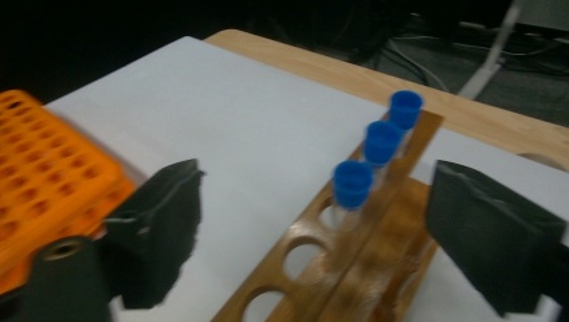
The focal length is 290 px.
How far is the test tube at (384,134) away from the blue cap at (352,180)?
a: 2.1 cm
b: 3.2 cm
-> b
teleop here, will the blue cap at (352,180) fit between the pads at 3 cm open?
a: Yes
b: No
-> a
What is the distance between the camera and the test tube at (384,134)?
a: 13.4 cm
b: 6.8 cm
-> a
